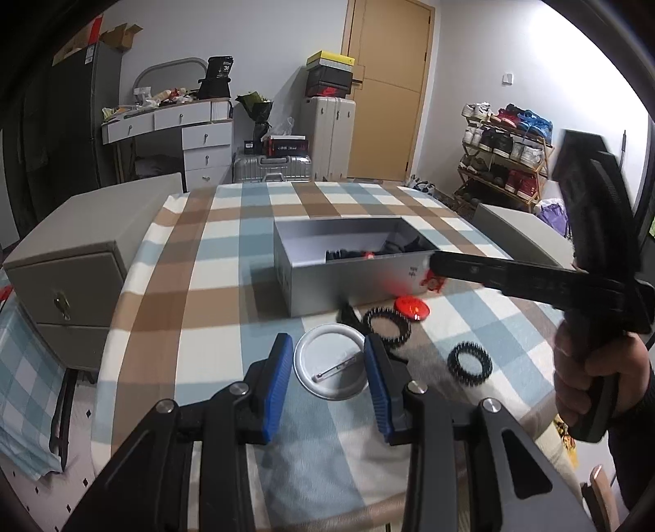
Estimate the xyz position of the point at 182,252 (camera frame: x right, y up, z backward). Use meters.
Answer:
(-0.213, 0.039, -0.325)

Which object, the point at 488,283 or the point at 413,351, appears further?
the point at 413,351

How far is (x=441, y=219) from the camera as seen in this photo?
1.764 ft

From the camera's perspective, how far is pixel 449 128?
1.809 m

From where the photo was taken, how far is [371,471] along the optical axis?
5.45 inches

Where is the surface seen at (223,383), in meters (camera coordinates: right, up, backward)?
(-0.087, -0.086, -0.183)

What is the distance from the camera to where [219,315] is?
24.3cm

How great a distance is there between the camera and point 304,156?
1389 millimetres

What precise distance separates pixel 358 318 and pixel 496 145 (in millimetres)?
1589

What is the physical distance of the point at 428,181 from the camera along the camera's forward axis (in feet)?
7.421

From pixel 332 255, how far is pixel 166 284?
213mm

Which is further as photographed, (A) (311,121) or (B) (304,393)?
(A) (311,121)

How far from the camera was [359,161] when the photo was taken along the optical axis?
2207 mm

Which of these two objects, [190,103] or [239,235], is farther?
[190,103]

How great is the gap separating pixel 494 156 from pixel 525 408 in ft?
5.731

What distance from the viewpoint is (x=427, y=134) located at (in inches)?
82.83

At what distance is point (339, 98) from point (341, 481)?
1848 mm
